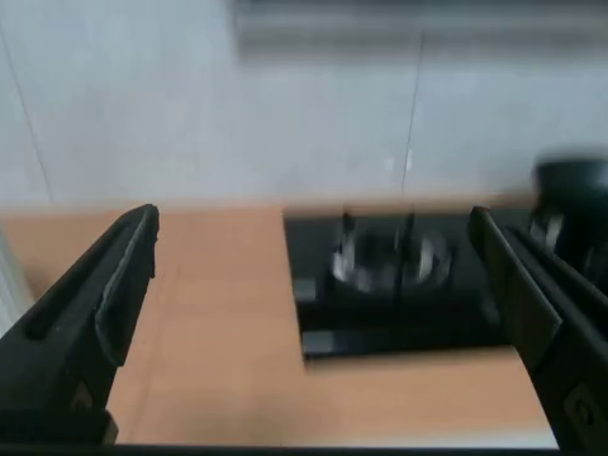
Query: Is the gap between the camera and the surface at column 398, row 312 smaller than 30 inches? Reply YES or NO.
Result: YES
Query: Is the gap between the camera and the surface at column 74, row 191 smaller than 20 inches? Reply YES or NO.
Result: NO
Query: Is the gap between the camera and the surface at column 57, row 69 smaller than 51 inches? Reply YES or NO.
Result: YES
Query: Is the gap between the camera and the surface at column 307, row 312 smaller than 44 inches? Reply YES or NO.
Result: YES
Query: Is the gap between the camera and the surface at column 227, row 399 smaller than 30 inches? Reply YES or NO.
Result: YES
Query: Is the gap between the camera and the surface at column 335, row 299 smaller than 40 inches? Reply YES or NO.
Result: YES
